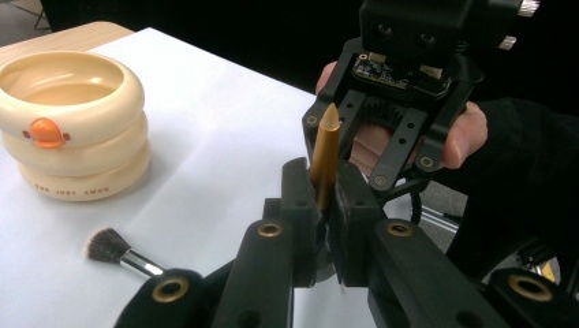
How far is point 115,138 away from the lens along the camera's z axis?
9.28 inches

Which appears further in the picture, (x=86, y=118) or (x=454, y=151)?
(x=86, y=118)

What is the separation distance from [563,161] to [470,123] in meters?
0.168

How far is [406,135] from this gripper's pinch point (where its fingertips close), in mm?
63

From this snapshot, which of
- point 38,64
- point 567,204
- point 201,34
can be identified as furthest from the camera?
point 201,34

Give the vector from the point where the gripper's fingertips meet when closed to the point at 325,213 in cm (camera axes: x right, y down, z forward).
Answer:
(0.1, 0.7, -2.5)

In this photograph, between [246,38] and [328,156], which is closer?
[328,156]

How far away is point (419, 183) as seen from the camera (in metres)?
0.138

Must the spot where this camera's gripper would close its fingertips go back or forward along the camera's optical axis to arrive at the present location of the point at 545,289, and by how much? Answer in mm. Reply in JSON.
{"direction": "back", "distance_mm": 60}

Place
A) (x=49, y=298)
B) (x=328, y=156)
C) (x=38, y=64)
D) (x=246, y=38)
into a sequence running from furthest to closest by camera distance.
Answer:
1. (x=246, y=38)
2. (x=38, y=64)
3. (x=49, y=298)
4. (x=328, y=156)

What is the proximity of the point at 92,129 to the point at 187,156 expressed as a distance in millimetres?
122

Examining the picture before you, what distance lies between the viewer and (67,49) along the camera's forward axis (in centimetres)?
44.7

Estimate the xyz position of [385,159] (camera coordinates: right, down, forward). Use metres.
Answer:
(0.046, -0.003, 0.143)

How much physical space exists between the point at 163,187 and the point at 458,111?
0.260m

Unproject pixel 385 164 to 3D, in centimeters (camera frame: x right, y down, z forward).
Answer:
(4.6, 0.0, 14.1)

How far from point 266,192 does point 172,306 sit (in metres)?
0.267

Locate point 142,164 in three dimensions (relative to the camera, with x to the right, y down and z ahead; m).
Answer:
(-0.141, 0.000, 0.283)

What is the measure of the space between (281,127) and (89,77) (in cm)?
22.4

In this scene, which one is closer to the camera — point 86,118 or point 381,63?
point 381,63

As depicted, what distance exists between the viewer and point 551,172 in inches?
10.15

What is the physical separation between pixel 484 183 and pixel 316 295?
0.184 meters

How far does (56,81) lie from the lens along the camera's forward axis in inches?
9.71

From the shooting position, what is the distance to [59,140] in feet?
0.662

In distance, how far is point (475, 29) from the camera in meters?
0.169

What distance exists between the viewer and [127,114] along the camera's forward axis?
0.233 m

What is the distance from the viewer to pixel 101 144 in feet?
0.746

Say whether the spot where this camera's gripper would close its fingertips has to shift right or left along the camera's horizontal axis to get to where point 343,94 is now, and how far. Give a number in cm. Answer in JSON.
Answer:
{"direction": "right", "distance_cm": 2.1}
